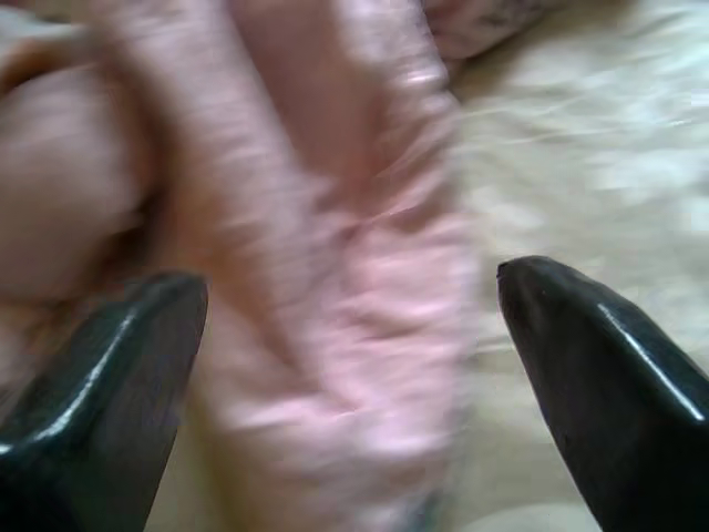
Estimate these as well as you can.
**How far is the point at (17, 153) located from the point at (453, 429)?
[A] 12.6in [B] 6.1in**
B

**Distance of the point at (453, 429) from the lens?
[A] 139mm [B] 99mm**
A

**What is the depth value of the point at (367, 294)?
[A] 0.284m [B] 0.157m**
B

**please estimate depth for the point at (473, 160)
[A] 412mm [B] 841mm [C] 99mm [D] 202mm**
D

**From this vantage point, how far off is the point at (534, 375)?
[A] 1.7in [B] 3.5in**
B

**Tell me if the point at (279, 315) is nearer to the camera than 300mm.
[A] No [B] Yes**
B

